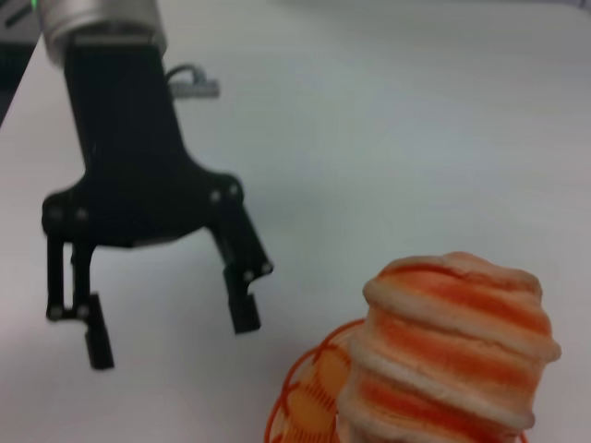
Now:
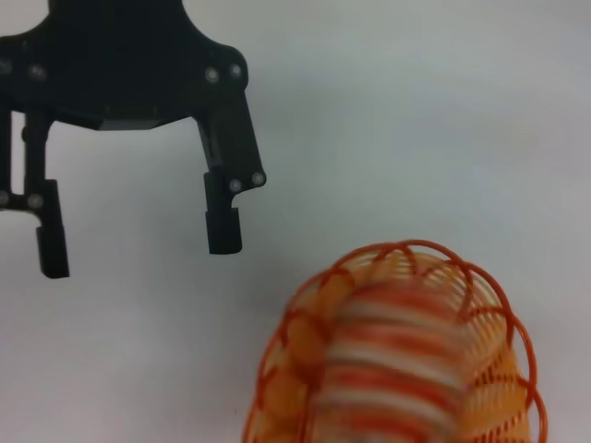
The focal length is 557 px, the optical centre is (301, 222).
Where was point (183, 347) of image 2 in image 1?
[220, 421]
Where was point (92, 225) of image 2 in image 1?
[134, 323]
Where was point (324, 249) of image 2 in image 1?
[335, 320]
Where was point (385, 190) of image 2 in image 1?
[382, 261]
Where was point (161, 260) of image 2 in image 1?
[194, 347]
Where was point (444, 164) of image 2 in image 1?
[432, 233]
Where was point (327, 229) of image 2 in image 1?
[335, 302]
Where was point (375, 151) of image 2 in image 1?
[369, 229]
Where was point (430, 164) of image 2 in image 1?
[419, 234]
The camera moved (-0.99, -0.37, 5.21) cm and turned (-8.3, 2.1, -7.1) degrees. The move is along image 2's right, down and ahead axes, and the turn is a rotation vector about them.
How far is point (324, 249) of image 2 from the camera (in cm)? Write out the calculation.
Same point in image 1: (335, 320)
Lens distortion: small
With the camera's turn undone = (335, 320) rotated by (8.3, -2.1, 7.1) degrees = (307, 241)
Parallax in x = 307 - 324 = -17 px
Pixels from centre = 307 - 301 = 6 px
Depth = (focal length × move right - pixels from centre × move ahead) / parallax = (557 × (-0.99) - 6 × 5.21) / (-17) = (-551.43 - 31.26) / (-17) = -582.69 / (-17) = 34.3 cm
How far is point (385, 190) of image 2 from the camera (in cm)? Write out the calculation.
Same point in image 1: (382, 261)
Lens distortion: small
With the camera's turn undone = (382, 261) rotated by (8.3, -2.1, 7.1) degrees = (361, 189)
Parallax in x = 361 - 385 = -24 px
Pixels from centre = 361 - 301 = 60 px
Depth = (focal length × move right - pixels from centre × move ahead) / parallax = (557 × (-0.99) - 60 × 5.21) / (-24) = (-551.43 - 312.6) / (-24) = -864.03 / (-24) = 36.0 cm
